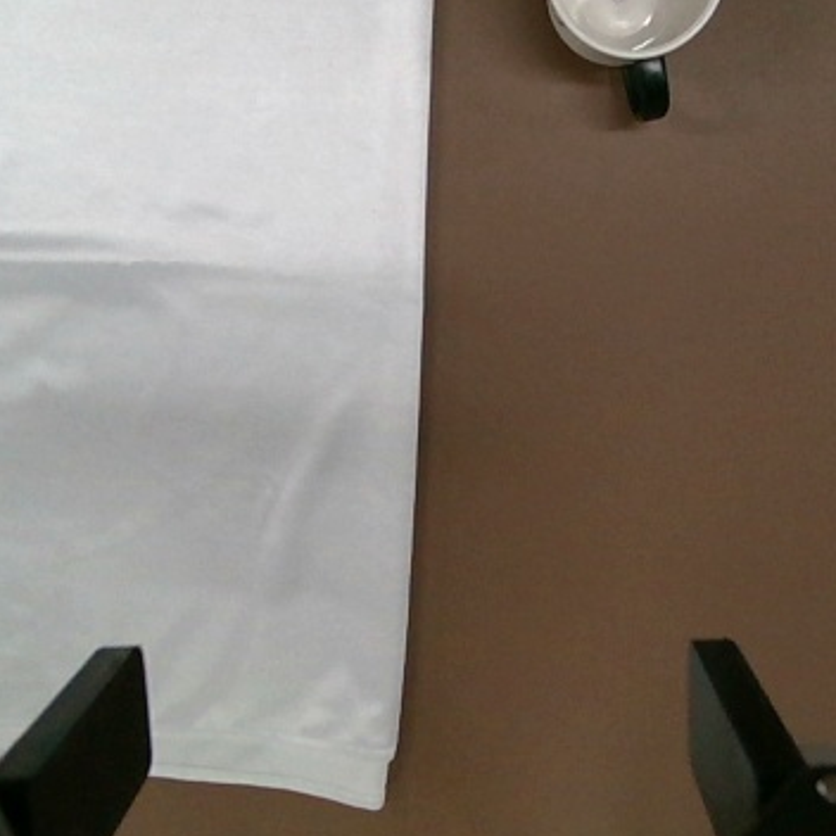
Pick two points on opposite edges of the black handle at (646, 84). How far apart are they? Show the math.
True span ~ 3.3 cm
Edges: (642, 60), (652, 119)
Apparent span = sqrt((652 - 642)**2 + (119 - 60)**2) = 60 px
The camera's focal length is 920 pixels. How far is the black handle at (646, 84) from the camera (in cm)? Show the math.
Depth = focal length * true span / apparent span = 920 * 3.3 / 60 = 50.6 cm
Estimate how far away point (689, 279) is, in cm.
58.8
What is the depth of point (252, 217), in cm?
59.2
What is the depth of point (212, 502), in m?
0.625
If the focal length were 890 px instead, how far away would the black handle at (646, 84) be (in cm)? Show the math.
Depth = focal length * true span / apparent span = 890 * 3.3 / 60 = 49.0 cm
